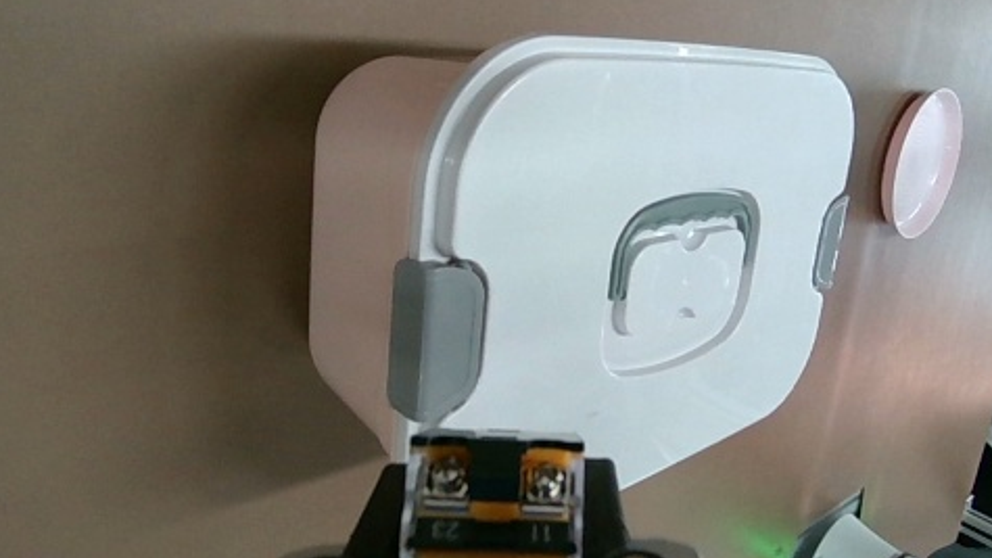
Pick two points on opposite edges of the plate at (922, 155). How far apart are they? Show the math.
True size ≈ 17.9 cm
Opposite edges: (903, 234), (939, 90)
Size in pixels = √((939 - 903)² + (234 - 90)²) = 148 px
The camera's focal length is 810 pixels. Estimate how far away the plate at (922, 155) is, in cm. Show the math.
Depth = focal length × true size / size in pixels = 810 × 17.9 / 148 = 98.0 cm
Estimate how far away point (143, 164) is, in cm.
36.9
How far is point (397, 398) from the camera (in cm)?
31.4
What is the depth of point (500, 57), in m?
0.312
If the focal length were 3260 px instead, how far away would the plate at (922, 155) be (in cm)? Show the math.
Depth = focal length × true size / size in pixels = 3260 × 17.9 / 148 = 394.3 cm
